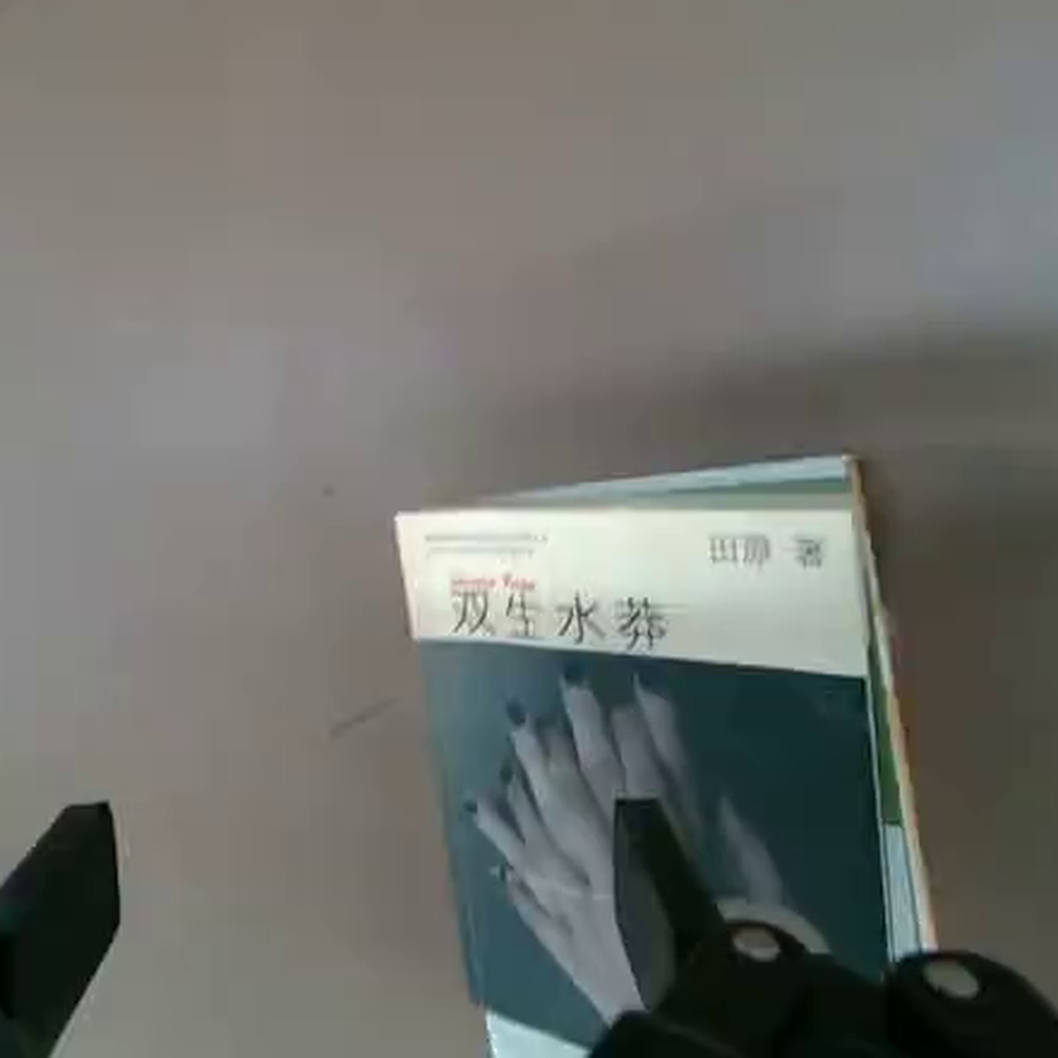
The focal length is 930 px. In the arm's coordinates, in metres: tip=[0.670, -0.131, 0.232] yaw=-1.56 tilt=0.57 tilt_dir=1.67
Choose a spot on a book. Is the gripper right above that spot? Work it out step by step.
Book: pixel (672, 636)
Going straight down, the gripper lands at: (680, 583)
Offset right in the image ≈ -0.003 m
Offset up in the image ≈ -0.018 m
Image right, in the arm's axes = (cos(yaw), sin(yaw)) = (cos(-1.56), sin(-1.56)) = (0.011, -1.000)
Image up, in the arm's axes = (-sin(yaw), cos(yaw)) = (1.000, 0.011)
Move = offset right · image right + offset up · image up = -0.003 · (0.011, -1.000) + (-0.018) · (1.000, 0.011) = (-0.018, 0.003) m
Goal = tip + move = (0.670, -0.131) + (-0.018, 0.003) = (0.652, -0.128) m
Distance to move = √((-0.018)² + 0.003²) = 0.018 m
Lined up (within 0.02 m)? 0.018 < 0.02, so yes
